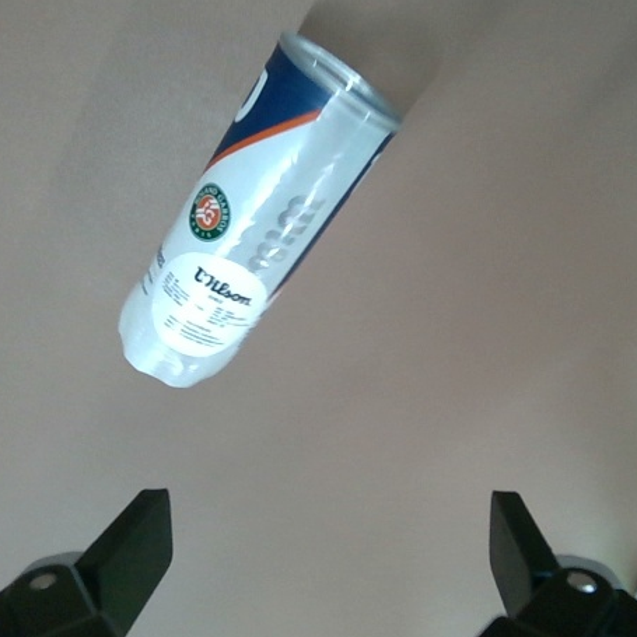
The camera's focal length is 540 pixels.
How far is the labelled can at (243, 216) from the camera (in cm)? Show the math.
True size: about 6.6 cm
Endpoints: (195, 188), (305, 253)
Size in the image = sqrt((305 - 195)^2 + (253 - 188)^2) = 128 px
Depth = focal length * true size / size in the image = 540 * 6.6 / 128 = 27.8 cm
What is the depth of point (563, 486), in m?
0.483
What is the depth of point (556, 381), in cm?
42.2
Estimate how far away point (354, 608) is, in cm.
57.4
